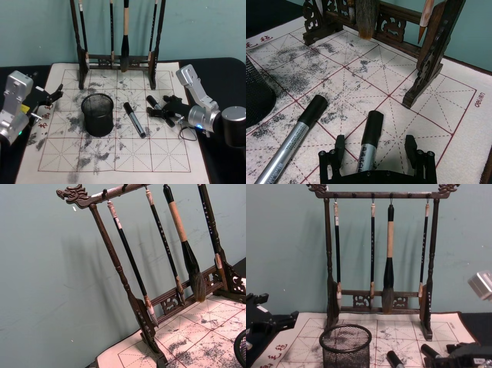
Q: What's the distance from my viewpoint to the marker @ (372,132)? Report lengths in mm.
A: That's 175 millimetres.
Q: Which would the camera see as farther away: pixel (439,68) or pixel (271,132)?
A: Pixel (439,68) is the farther one.
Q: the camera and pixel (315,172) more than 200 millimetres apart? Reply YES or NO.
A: NO
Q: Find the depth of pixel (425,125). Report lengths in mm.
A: Approximately 198 millimetres.
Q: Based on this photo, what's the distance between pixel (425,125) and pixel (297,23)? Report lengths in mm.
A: Approximately 398 millimetres.
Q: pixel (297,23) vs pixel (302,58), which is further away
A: Pixel (297,23) is further.
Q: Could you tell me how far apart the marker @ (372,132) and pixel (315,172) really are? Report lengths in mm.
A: Roughly 74 millimetres in a straight line.
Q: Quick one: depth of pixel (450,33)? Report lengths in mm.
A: Pixel (450,33) sits about 170 millimetres away.
